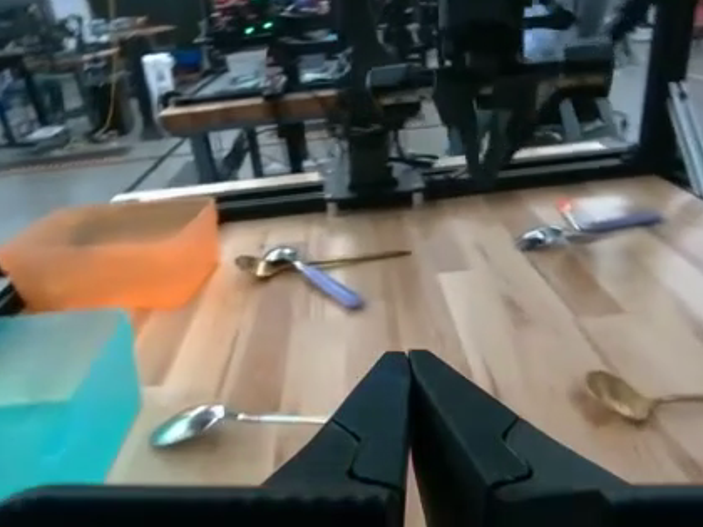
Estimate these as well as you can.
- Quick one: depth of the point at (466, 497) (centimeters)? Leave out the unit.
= 6.7
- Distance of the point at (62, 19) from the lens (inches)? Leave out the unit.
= 185.0
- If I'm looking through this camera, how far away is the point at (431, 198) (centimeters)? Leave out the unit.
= 68.1
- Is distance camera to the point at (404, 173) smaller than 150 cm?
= Yes
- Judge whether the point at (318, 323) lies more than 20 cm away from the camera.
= Yes
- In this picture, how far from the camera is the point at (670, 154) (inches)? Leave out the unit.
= 25.9
